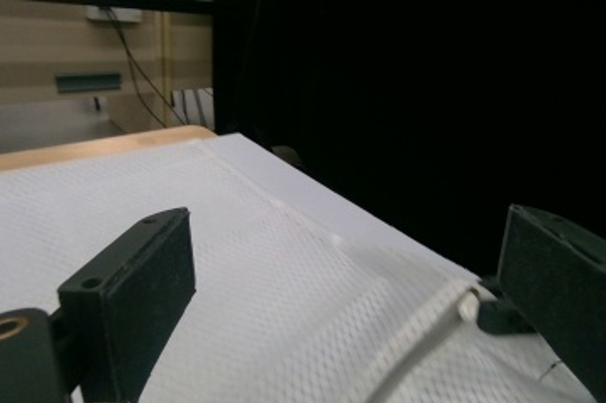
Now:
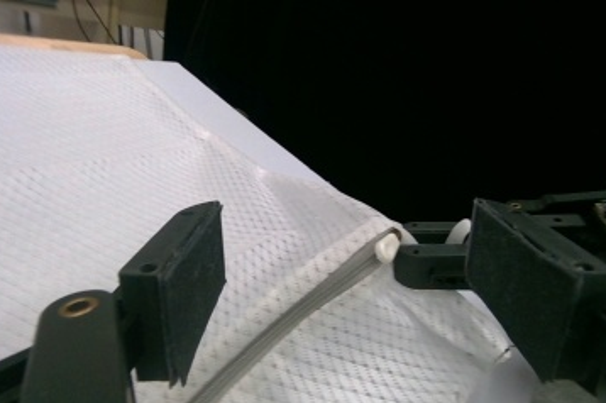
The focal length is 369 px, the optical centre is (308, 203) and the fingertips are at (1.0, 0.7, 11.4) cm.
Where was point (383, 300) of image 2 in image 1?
[471, 350]
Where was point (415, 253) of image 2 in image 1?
[494, 307]
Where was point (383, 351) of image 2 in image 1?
[478, 396]
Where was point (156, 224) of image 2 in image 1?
[257, 296]
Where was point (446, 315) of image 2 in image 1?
[531, 358]
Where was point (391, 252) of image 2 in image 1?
[472, 312]
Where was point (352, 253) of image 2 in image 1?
[440, 314]
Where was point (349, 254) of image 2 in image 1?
[437, 315]
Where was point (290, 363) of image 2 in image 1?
out of view
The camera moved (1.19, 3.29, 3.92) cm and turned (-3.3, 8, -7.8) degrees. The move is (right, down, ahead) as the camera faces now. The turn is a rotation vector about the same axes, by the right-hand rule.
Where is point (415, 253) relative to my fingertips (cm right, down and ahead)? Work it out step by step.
In image 1: (494, 307)
Lens distortion: small
Without the rotation = (494, 307) rotated by (3.3, -8, 7.8) degrees = (418, 299)
Shift in y = 299 - 253 = 46 px
Pixels from centre = 299 - 203 = 96 px
Depth = (focal length · move down - pixels from centre · move ahead) / shift = (369 · 3.29 - 96 · 3.92) / 46 = (1214.01 - 376.32) / 46 = 837.69 / 46 = 18.2 cm
Right of the camera = (x - centre x) · depth / focal length = (415 - 308) · 18.2 / 369 = 5.3 cm
Down from the camera = (y - centre y) · depth / focal length = (253 - 203) · 18.2 / 369 = 2.5 cm
From the fingertips = (right, down, depth) - fingertips = (5.3, 2.5, 18.2) - (1.0, 0.7, 11.4) = (4.3, 1.8, 6.8) cm
Would closing now pinch that exact spot? no
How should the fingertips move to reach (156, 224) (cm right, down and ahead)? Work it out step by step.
In image 1: (257, 296)
Lens distortion: small
Without the rotation = (257, 296) rotated by (3.3, -8, 7.8) degrees = (193, 265)
Shift in y = 265 - 224 = 41 px
Pixels from centre = 265 - 203 = 62 px
Depth = (focal length · move down - pixels from centre · move ahead) / shift = (369 · 3.29 - 62 · 3.92) / 41 = (1214.01 - 243.04) / 41 = 970.97 / 41 = 23.7 cm
Right of the camera = (x - centre x) · depth / focal length = (156 - 308) · 23.7 / 369 = -9.8 cm
Down from the camera = (y - centre y) · depth / focal length = (224 - 203) · 23.7 / 369 = 1.3 cm
From the fingertips = (right, down, depth) - fingertips = (-9.8, 1.3, 23.7) - (1.0, 0.7, 11.4) = (-10.8, 0.6, 12.3) cm
Would closing now pinch that exact spot? no
